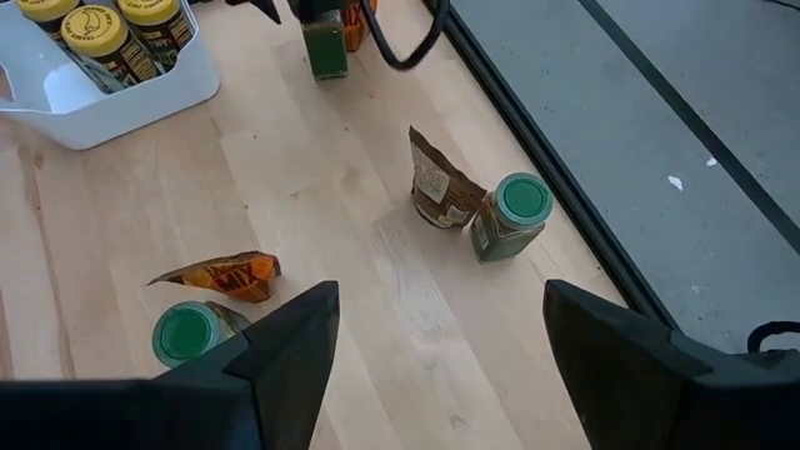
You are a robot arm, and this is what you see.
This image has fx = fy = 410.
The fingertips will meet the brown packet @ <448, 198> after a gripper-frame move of 3.0 cm to the right, 4.8 cm down and 25.0 cm forward.
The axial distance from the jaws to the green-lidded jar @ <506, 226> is 20.4 cm.
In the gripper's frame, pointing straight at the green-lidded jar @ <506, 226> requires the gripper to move down.
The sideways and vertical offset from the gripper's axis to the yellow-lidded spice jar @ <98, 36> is 27.8 cm to the left and 8.7 cm up.
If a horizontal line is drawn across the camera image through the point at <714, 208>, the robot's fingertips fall below it.
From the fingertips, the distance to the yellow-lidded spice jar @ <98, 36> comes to 41.2 cm.
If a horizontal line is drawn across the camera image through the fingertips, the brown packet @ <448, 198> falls above it.
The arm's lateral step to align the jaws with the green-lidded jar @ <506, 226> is 7.2 cm to the right.
